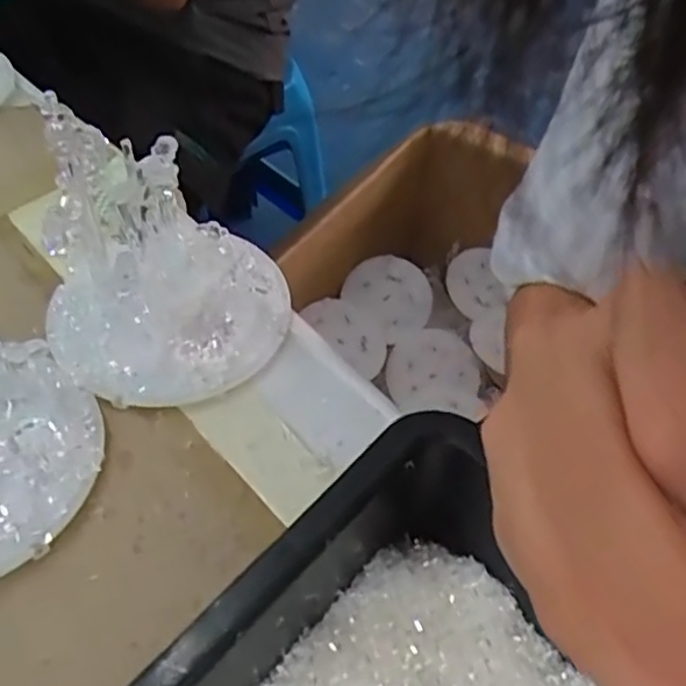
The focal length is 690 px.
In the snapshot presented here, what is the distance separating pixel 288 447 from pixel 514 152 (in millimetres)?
952

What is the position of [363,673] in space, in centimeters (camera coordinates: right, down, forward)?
(0.7, 11.8, 24.7)

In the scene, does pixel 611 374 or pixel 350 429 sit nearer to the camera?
pixel 611 374

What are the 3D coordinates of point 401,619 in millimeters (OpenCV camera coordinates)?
(22, 104, 261)

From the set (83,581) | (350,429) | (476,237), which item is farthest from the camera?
(476,237)

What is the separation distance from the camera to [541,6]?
2.489 m

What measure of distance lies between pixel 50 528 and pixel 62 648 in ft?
0.167

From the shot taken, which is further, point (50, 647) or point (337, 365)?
point (337, 365)

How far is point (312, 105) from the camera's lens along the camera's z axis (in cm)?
103.3

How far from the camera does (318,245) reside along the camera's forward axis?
0.879 meters

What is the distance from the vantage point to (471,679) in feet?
0.853

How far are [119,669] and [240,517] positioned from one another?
0.077 metres

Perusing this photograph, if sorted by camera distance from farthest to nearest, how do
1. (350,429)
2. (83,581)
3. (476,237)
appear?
(476,237)
(350,429)
(83,581)

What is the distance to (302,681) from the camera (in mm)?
239

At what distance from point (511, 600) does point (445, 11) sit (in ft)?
7.133

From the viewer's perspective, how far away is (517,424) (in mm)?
159

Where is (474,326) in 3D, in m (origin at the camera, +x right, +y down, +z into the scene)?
(0.182, -0.023, 0.956)

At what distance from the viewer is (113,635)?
0.287 metres

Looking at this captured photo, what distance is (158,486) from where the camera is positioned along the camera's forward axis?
32.7 cm

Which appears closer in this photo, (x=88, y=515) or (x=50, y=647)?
(x=50, y=647)

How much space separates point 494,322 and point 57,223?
2.476 ft

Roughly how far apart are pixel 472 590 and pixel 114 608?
0.493ft

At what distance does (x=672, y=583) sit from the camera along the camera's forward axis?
118 mm
